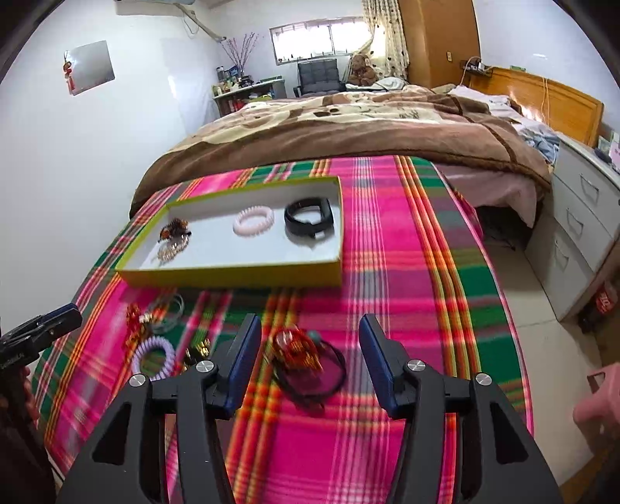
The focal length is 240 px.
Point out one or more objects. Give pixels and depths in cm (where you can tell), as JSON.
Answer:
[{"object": "brown blanket", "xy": [348, 127], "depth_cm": 74.1}, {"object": "black cord", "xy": [344, 370]}]

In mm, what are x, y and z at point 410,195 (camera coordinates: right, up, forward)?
(135, 86, 288)

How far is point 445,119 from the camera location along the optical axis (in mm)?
808

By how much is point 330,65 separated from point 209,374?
2.956 meters

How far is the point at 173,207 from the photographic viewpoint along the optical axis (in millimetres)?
337

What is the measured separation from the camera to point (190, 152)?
30.97 inches

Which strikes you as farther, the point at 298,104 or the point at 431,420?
the point at 298,104

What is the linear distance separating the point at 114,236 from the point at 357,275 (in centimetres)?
166.3

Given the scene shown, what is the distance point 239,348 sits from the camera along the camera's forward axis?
0.087 metres

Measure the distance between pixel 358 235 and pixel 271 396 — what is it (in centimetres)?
17.8

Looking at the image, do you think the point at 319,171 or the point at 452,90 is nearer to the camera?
the point at 319,171

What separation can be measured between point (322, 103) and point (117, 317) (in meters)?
1.443

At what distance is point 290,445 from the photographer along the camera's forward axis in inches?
4.65

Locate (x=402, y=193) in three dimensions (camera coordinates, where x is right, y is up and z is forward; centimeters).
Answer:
(12.7, 8.9, 29.3)

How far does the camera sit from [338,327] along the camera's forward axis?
178mm

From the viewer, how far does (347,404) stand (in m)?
0.133

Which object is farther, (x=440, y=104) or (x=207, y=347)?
(x=440, y=104)

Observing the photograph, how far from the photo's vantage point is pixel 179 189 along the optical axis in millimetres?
452
